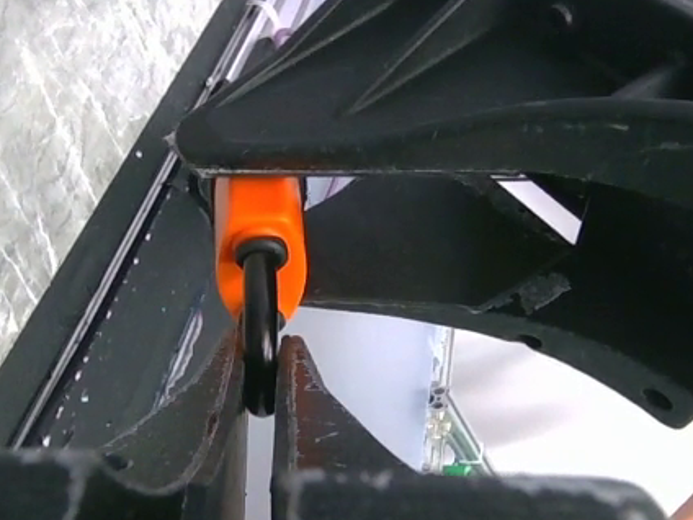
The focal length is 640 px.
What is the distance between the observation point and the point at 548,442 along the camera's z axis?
63.87 inches

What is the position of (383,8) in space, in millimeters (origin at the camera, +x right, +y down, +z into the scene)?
(8, -57, 147)

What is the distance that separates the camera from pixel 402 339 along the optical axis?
2.562 feet

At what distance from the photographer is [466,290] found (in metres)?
0.16

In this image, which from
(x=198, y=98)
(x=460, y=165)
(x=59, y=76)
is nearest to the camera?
(x=460, y=165)

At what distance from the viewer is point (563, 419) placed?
152.9 cm

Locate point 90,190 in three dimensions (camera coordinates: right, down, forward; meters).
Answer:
(-0.149, -0.041, 0.364)

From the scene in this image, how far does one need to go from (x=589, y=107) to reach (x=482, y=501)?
0.09 meters

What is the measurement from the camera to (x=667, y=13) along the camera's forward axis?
0.374 ft

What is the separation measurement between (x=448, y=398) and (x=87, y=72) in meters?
0.62

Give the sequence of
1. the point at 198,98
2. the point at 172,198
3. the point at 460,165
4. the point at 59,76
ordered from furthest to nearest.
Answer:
the point at 198,98 → the point at 172,198 → the point at 59,76 → the point at 460,165

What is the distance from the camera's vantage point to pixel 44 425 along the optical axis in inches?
12.31

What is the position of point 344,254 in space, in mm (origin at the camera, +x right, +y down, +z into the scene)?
(-1, -1, 165)

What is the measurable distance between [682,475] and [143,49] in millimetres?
1545

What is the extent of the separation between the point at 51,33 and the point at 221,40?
0.608 ft

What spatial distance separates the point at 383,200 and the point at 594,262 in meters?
0.05

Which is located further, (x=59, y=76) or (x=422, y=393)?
(x=422, y=393)

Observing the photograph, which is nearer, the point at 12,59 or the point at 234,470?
the point at 234,470

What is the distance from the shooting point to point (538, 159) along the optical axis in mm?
119

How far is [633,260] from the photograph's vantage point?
15.4cm

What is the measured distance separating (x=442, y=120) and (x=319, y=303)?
0.06 m

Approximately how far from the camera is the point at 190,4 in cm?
48.3

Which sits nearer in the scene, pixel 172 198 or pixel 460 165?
pixel 460 165
